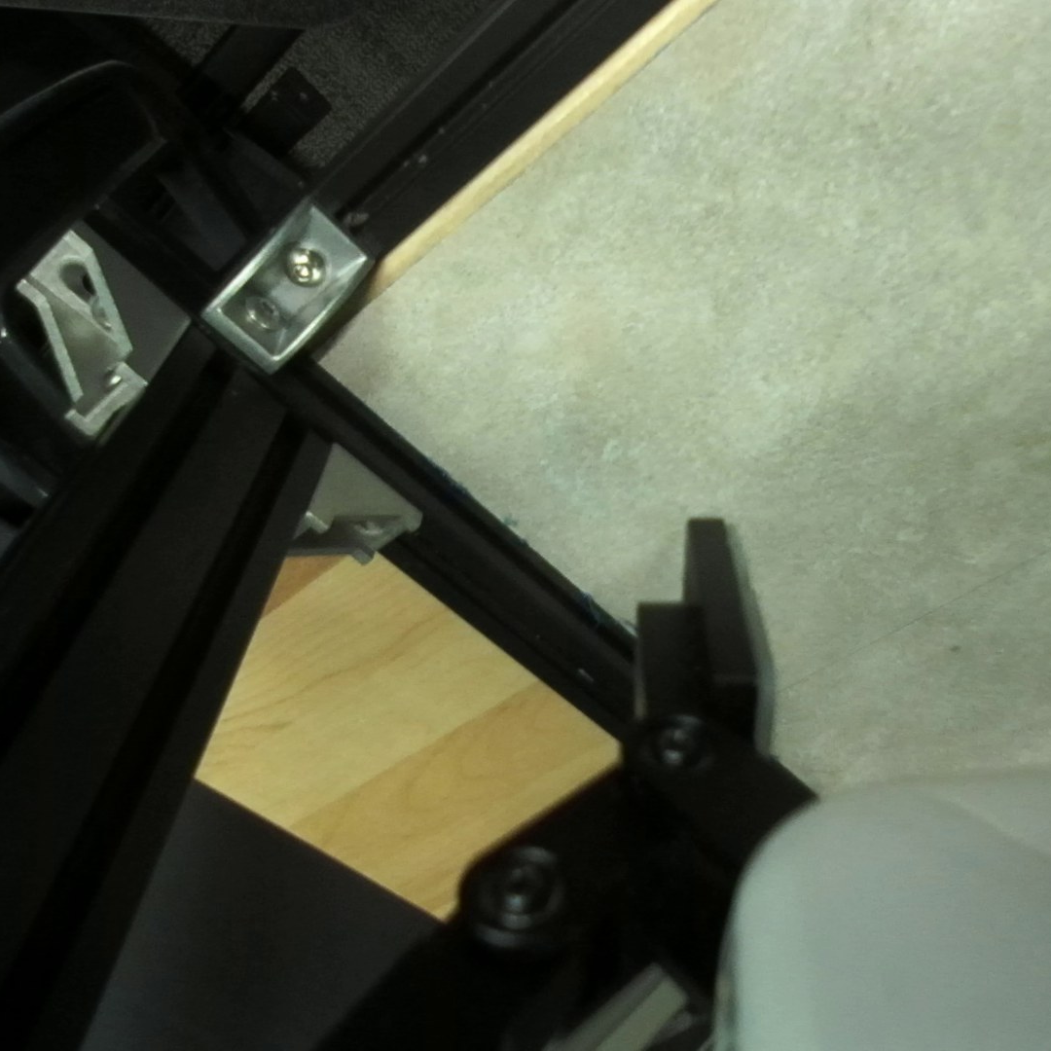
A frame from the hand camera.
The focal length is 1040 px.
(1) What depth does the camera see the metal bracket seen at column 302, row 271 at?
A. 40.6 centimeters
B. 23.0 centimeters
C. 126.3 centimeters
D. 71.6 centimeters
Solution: B
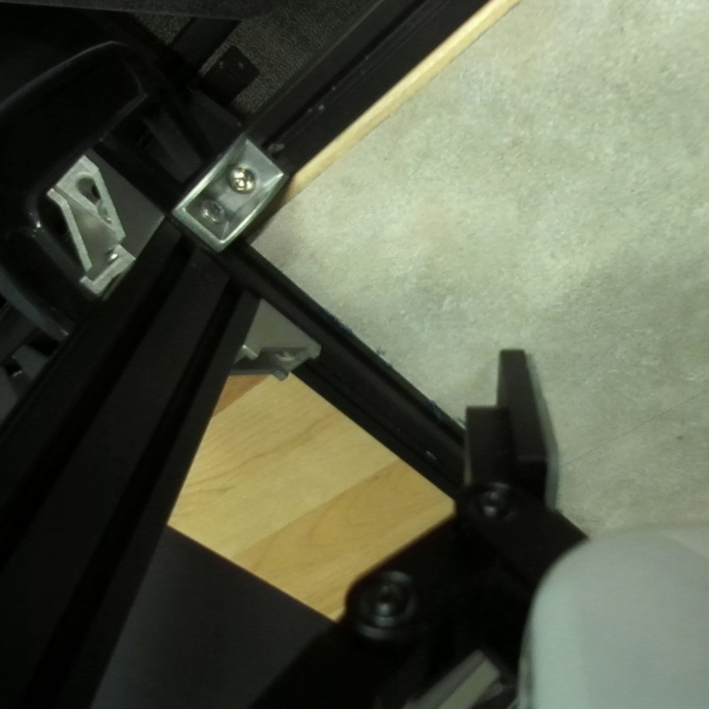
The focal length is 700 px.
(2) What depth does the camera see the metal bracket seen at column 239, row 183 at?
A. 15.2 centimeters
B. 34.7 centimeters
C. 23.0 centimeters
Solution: C
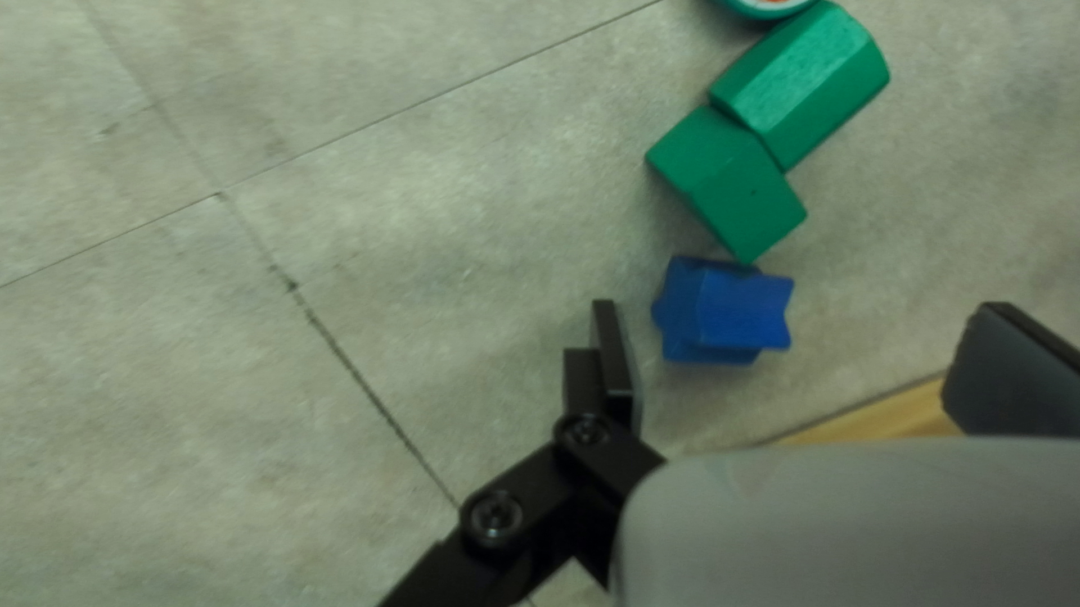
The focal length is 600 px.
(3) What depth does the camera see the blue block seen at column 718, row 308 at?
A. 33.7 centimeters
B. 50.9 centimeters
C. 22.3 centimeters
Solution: C
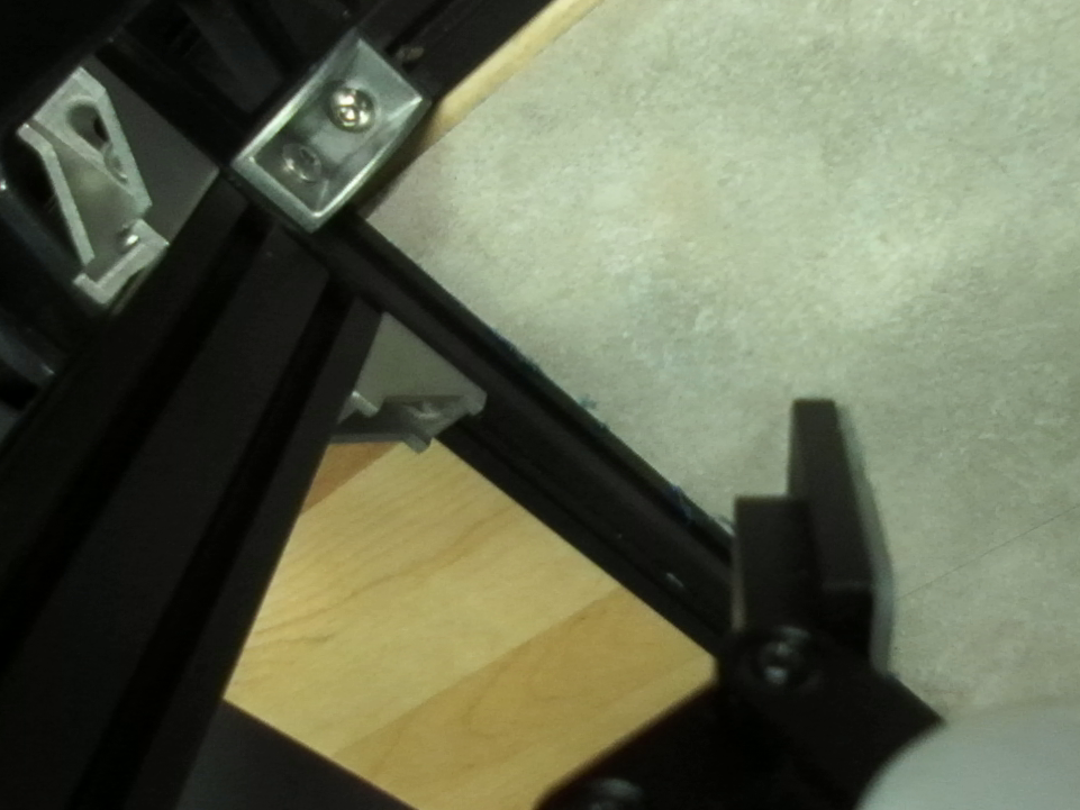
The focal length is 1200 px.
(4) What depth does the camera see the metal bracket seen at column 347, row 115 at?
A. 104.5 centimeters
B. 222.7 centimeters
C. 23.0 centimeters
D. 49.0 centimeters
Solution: C
